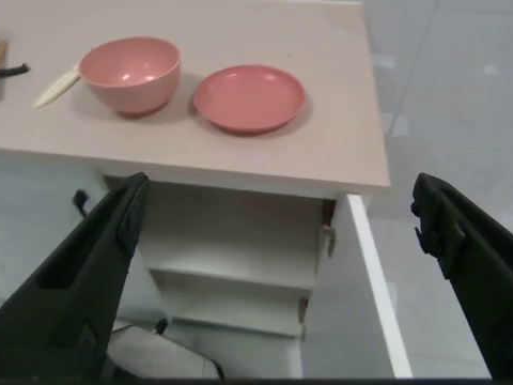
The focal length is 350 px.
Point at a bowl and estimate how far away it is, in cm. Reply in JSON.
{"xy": [130, 73], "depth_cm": 55.1}
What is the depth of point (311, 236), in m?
0.764
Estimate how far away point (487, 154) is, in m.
1.096
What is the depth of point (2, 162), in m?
0.540
